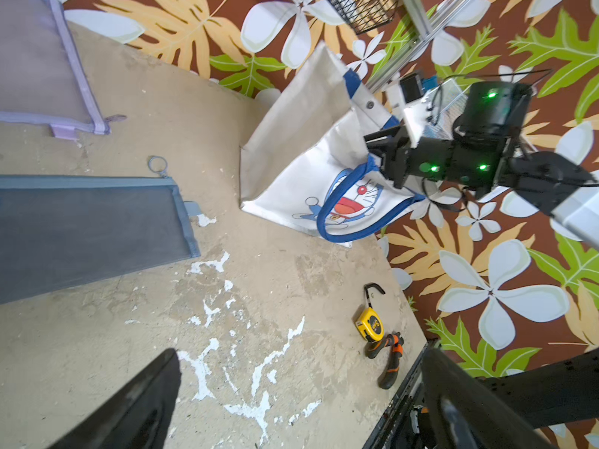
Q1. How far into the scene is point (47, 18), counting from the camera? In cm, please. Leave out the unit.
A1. 34.8

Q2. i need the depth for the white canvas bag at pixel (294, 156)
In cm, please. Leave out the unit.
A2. 37.5

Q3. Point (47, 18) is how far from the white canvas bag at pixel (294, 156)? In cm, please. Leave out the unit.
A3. 38.3

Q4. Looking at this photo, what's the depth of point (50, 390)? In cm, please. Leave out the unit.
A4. 20.3

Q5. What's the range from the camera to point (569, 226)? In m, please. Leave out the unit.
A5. 0.296

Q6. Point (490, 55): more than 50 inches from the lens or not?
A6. No

